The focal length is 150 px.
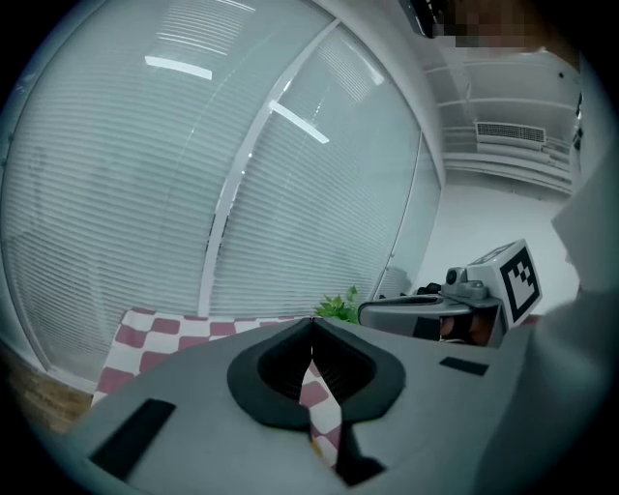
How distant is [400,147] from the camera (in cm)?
81.2

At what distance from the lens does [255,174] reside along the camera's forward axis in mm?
420

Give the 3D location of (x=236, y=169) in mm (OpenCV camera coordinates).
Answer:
(-206, -217, 358)

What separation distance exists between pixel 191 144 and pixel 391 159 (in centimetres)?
101.2

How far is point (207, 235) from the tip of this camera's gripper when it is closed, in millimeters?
425

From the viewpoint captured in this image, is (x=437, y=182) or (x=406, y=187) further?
(x=437, y=182)

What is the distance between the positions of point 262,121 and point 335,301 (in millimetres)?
670

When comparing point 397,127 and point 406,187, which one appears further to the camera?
point 406,187

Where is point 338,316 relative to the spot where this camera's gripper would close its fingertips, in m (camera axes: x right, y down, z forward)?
(0.085, 0.179, 0.341)

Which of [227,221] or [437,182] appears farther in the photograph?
[437,182]

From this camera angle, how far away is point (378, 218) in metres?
0.83

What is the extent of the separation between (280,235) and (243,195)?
0.618ft

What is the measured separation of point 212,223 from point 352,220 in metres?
0.60

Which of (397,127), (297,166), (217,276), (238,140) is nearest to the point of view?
(238,140)

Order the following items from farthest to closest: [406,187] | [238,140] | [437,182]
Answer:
[437,182] → [406,187] → [238,140]

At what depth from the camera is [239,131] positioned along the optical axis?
34.4cm

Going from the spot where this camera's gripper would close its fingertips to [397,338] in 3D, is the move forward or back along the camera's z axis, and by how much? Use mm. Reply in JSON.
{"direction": "back", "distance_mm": 48}

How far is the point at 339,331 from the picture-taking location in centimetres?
8.6

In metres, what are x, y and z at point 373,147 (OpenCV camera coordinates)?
(0.348, -0.541, 0.667)

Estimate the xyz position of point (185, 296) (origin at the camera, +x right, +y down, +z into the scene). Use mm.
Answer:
(-404, 162, 375)

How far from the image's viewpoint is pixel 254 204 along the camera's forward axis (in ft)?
1.46

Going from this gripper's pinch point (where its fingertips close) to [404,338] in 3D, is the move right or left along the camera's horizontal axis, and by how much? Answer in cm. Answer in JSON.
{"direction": "right", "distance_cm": 4.1}

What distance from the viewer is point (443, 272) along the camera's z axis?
1.42 metres

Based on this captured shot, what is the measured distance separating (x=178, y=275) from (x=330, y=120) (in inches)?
31.46

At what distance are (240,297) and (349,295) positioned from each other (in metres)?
0.41

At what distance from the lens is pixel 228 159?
35.8 centimetres

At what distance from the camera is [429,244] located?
1583 millimetres
